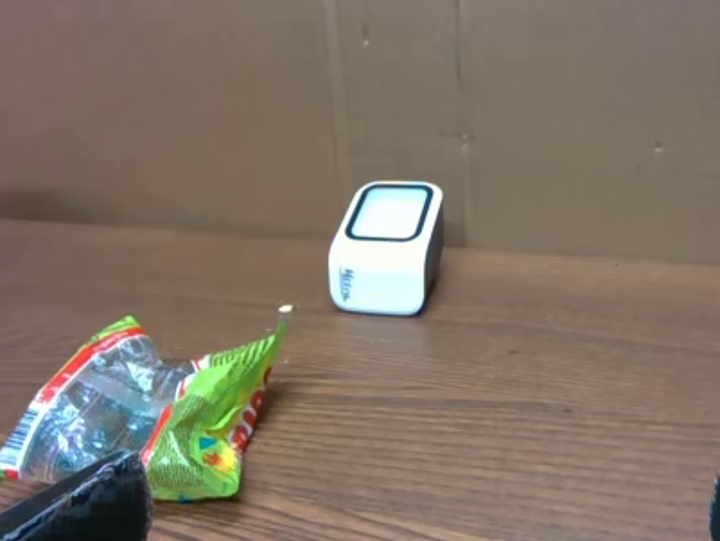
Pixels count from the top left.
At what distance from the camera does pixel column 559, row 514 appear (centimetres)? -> 30.7
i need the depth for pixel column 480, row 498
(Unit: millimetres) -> 326
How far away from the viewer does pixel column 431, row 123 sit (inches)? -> 24.3
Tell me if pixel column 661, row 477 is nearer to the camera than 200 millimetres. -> No
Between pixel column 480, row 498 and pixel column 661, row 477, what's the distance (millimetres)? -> 107
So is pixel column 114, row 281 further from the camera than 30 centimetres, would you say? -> Yes
